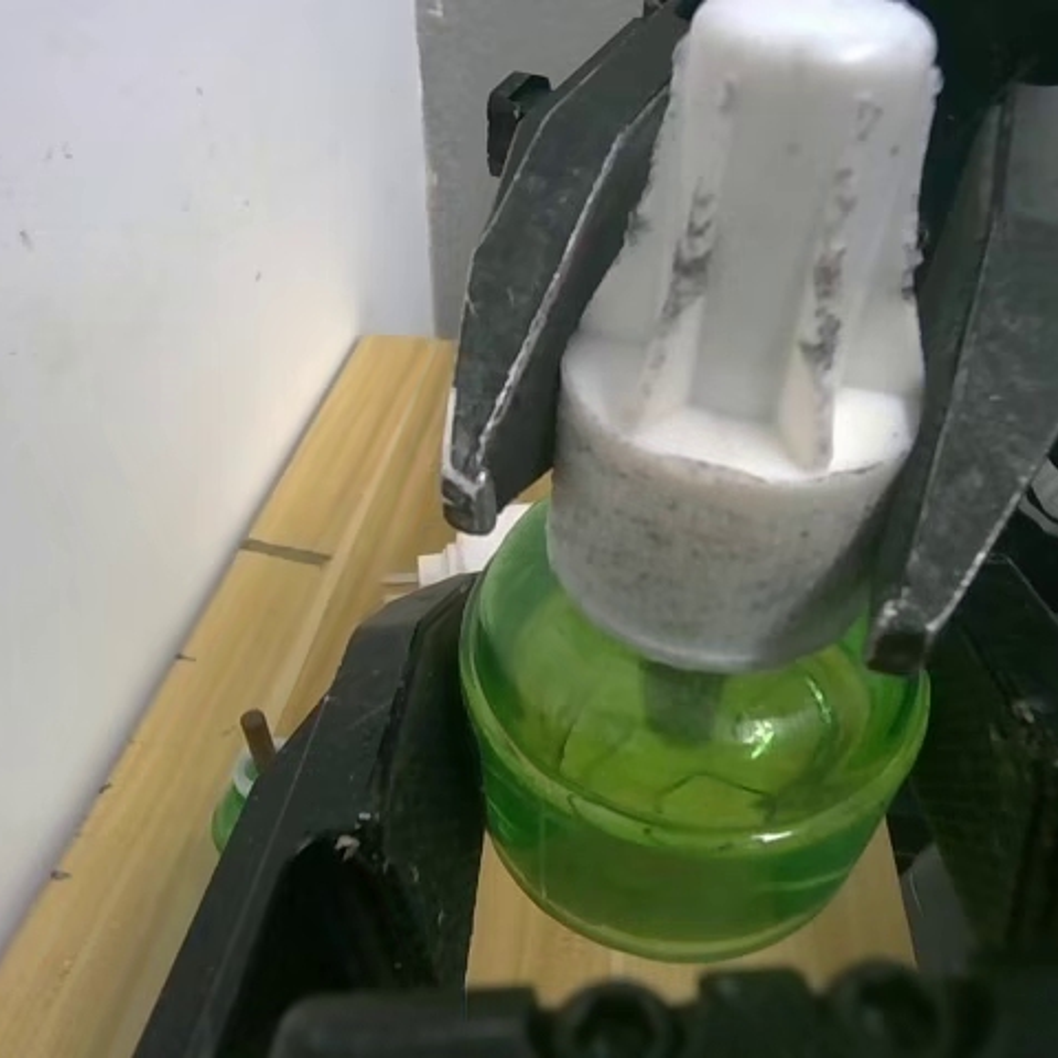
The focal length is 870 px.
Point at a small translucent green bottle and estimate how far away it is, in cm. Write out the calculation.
Location: (682, 814)
Edges: (463, 681), (870, 839)
Span in pixels = √((870 − 463)² + (839 − 681)²) = 437 px
True span ≈ 3.7 cm
Distance from the camera = focal length × true span / span in pixels = 870 × 3.7 / 437 = 7.4 cm
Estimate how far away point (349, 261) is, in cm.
56.5
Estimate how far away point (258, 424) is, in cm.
46.0
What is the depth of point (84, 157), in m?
0.283
